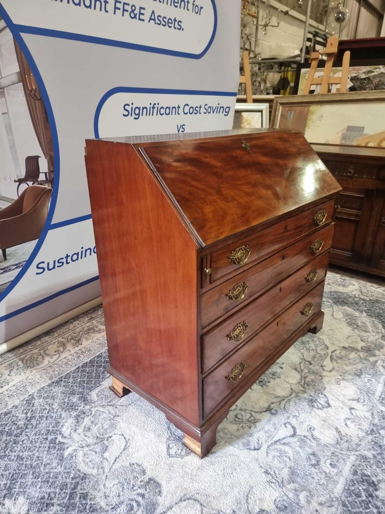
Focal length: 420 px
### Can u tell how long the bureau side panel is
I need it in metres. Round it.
1.0

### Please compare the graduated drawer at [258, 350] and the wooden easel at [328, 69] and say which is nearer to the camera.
graduated drawer

